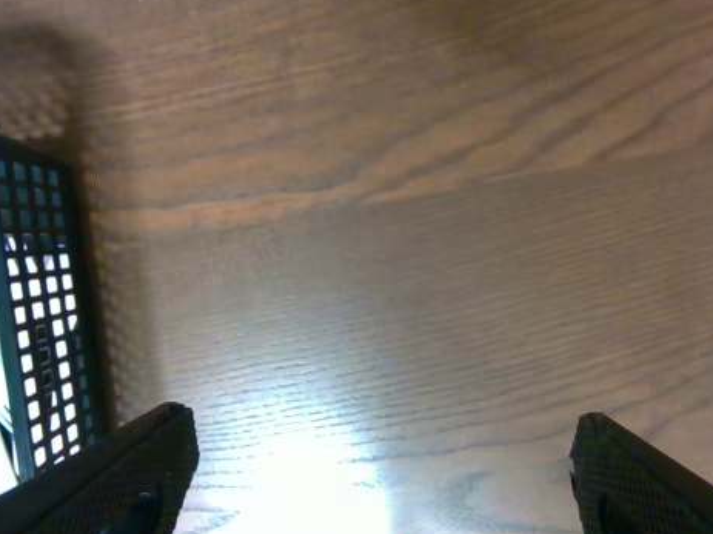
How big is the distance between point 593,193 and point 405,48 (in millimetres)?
144

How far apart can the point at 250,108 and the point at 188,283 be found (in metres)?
0.116

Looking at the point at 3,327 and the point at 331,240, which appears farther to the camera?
the point at 331,240

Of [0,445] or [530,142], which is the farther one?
[0,445]

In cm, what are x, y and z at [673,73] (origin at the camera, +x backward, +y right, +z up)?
(-28.7, 19.0, 11.6)

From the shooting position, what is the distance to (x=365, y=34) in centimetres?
29.9

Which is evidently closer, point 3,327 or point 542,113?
point 3,327

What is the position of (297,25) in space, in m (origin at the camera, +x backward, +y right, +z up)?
(-0.302, -0.035, 0.146)

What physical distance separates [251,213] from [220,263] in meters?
0.038

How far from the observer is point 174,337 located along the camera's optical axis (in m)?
0.324

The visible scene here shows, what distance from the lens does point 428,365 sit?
313 millimetres

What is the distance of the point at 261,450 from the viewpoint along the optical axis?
1.069 feet

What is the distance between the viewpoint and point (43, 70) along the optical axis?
31.6 cm

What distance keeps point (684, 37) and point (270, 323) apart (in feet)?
1.001

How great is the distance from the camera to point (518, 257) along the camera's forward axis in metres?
0.303

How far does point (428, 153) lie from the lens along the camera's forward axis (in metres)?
0.302

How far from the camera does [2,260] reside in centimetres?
23.8

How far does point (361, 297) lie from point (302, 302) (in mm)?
37

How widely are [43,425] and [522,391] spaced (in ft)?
0.882

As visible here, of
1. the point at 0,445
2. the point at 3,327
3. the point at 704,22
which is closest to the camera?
the point at 3,327

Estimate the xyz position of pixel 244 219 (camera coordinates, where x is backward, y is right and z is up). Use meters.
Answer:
(-0.314, -0.069, 0.030)

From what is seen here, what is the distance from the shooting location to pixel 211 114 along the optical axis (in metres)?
0.310

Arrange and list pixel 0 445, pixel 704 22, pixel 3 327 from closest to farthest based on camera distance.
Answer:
pixel 3 327 → pixel 704 22 → pixel 0 445
